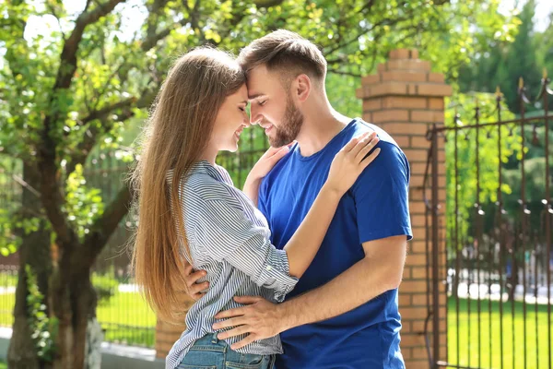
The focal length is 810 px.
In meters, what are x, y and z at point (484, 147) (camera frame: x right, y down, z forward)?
(3.46, -0.62, 13.42)

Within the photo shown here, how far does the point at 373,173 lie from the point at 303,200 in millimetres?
349

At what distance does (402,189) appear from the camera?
8.17ft

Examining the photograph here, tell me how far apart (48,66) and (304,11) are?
2183 millimetres

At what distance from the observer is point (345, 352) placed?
2.52 meters

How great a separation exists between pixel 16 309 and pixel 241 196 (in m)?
6.78

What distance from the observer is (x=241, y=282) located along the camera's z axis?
2545 millimetres

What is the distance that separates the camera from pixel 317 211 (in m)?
2.49

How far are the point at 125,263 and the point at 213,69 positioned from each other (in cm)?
888

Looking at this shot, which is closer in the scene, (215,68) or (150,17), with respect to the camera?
(215,68)

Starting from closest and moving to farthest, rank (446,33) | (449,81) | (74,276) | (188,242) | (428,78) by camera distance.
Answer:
(188,242) < (428,78) < (74,276) < (446,33) < (449,81)

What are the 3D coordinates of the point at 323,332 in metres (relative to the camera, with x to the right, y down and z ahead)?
(0.15, 0.47, 2.55)

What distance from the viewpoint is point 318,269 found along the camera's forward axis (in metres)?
2.62

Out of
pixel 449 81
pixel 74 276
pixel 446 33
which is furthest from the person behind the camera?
pixel 449 81

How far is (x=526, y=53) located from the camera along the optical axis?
28.4m

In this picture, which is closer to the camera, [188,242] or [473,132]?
[188,242]

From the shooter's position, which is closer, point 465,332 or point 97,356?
point 97,356

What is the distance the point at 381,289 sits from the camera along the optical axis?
8.03ft

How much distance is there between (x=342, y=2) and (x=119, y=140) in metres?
2.47

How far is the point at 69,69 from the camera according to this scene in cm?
612

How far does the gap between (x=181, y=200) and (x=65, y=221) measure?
177 inches

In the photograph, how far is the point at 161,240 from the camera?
2.56 meters

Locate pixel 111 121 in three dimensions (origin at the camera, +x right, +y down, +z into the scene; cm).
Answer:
(-135, -52, 658)
